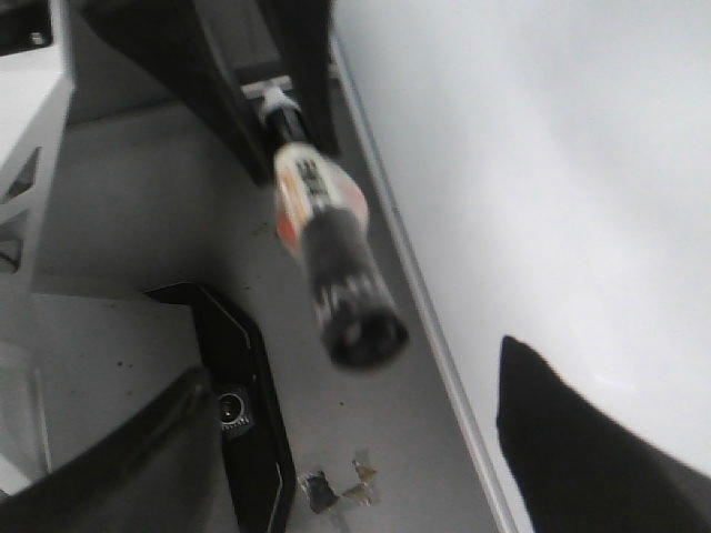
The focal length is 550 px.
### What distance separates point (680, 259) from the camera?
300 millimeters

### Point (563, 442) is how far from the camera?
87 millimeters

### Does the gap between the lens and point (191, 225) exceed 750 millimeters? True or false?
true

